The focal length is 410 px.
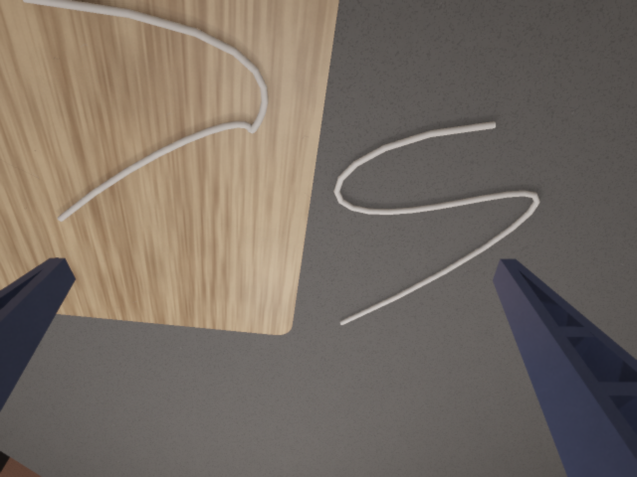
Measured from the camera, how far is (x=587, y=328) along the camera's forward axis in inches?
2.87

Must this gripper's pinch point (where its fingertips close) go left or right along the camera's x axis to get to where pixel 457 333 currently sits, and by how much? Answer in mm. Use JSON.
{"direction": "right", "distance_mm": 135}

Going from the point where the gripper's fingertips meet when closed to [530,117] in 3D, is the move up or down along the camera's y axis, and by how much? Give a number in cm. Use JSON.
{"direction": "up", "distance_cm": 8.1}

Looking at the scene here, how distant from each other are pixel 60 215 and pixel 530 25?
1.059ft

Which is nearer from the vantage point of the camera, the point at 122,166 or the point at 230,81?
the point at 230,81

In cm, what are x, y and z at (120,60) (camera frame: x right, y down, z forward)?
(-11.2, -10.1, 22.9)

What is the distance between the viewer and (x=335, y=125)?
0.825 feet

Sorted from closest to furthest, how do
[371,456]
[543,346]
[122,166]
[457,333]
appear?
[543,346] < [122,166] < [457,333] < [371,456]

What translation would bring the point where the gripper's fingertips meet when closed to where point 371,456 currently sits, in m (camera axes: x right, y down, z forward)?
(0.076, 0.270, 0.420)

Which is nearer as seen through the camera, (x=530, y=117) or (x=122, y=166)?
(x=530, y=117)

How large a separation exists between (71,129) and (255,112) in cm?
11.7

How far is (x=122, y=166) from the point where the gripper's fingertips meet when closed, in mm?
220

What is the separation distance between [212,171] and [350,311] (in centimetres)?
16.8

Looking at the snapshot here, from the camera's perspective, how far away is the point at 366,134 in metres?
0.26

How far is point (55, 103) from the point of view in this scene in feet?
0.80

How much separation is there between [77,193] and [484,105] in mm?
275

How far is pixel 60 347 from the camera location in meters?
0.39

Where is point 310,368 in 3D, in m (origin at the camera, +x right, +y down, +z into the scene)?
(-0.008, 0.129, 0.404)

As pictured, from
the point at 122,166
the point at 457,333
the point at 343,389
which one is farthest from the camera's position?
the point at 343,389

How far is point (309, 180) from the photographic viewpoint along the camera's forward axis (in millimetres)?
275

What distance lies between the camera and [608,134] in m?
0.25

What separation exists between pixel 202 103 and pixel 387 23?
115 millimetres

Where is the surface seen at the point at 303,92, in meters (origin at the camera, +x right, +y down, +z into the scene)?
(-0.009, -0.086, 0.239)

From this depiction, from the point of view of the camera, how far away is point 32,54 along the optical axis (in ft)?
0.75

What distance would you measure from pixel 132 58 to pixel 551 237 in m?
0.30

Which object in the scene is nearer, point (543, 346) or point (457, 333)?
point (543, 346)

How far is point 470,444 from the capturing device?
49.4 centimetres
